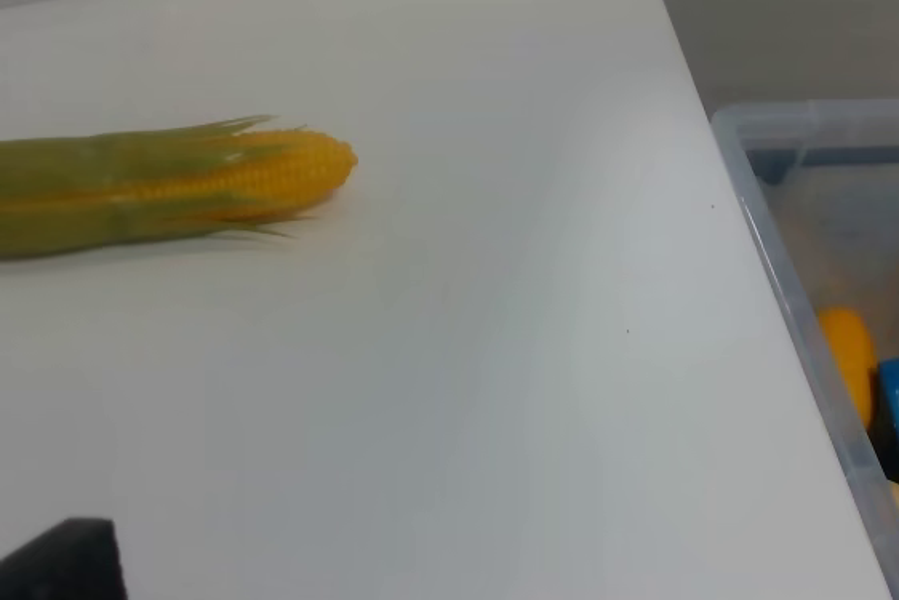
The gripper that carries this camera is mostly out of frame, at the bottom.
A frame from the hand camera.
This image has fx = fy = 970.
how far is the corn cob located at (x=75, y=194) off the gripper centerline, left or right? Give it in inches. 7.4in left to line up with the corn cob located at (x=75, y=194).
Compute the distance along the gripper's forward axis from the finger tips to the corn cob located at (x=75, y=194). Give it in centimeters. I'd say 33.9cm.
